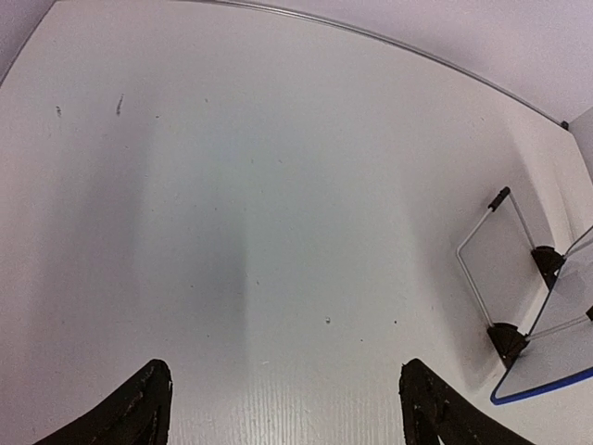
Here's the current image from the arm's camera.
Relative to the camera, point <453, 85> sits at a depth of 16.6in.
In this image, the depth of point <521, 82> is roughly 20.6in.
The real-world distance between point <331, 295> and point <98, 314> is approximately 7.1in.
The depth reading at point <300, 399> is 8.3in.
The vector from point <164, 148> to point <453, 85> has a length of 16.9in.
